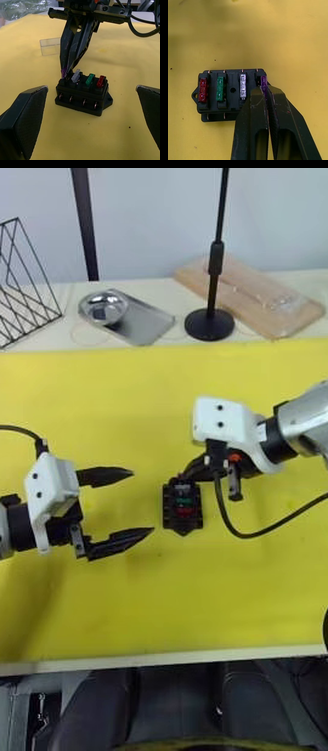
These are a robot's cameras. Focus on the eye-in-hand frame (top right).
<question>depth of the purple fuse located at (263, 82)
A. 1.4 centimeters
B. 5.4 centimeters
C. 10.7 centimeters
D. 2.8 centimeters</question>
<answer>C</answer>
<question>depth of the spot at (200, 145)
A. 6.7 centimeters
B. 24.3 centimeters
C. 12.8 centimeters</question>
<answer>C</answer>
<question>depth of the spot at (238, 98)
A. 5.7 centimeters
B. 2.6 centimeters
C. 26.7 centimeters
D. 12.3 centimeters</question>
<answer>D</answer>
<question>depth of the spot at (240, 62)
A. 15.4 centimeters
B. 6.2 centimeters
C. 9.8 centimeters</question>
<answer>A</answer>
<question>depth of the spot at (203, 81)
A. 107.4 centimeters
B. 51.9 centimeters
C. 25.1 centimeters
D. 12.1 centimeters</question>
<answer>D</answer>
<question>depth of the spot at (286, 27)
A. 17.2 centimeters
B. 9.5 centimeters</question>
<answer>A</answer>
